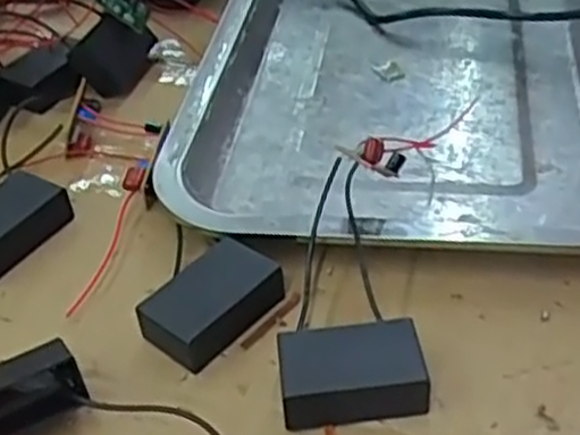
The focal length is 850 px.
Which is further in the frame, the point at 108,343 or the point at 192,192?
the point at 192,192

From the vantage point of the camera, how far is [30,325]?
32.7cm

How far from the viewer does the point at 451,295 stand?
32.3 cm

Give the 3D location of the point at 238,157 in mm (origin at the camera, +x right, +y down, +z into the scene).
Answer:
(-24, -28, 399)

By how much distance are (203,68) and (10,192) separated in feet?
0.39

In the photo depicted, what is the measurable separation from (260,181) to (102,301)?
0.09 metres

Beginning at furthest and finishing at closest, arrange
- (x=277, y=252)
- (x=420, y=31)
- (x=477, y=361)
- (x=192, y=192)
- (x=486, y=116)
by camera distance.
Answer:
(x=420, y=31) → (x=486, y=116) → (x=192, y=192) → (x=277, y=252) → (x=477, y=361)

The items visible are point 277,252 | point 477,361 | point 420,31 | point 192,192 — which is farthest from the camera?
point 420,31

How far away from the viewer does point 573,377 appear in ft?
0.95

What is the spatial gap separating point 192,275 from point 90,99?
0.16 metres

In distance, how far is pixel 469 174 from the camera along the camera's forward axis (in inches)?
14.71

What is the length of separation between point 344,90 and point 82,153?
0.13 meters

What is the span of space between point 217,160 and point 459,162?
0.11 metres

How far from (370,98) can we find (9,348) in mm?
206

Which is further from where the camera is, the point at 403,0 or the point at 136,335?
the point at 403,0

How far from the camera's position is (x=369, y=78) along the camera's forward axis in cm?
43.5

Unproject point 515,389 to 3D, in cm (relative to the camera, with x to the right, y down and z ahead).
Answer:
(7.6, 5.8, 28.7)

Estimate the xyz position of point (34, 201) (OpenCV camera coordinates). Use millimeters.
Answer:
(-107, -7, 361)

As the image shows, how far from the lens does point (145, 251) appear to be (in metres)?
0.35

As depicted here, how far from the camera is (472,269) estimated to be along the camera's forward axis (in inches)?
12.94

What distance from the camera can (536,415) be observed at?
0.28 metres

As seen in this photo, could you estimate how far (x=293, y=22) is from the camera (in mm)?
494

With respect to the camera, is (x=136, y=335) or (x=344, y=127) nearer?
(x=136, y=335)
